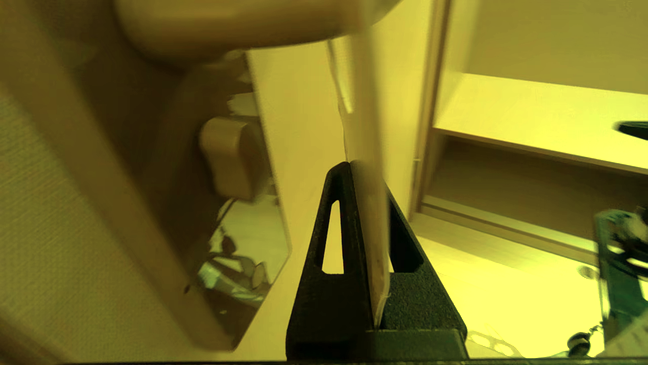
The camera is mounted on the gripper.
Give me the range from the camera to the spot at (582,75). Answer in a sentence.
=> The depth is 127 centimetres.
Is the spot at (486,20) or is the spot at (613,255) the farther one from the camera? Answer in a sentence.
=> The spot at (486,20) is the more distant one.
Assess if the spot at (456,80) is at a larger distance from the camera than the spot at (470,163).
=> nope
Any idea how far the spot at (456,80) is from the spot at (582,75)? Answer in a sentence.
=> It's about 48 centimetres.
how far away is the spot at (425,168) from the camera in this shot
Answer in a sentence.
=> I'd say 122 centimetres.
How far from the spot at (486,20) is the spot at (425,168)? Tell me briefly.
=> Roughly 67 centimetres in a straight line.
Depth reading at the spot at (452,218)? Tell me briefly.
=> Roughly 131 centimetres.
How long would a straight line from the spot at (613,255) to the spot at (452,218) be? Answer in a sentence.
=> That's roughly 76 centimetres.
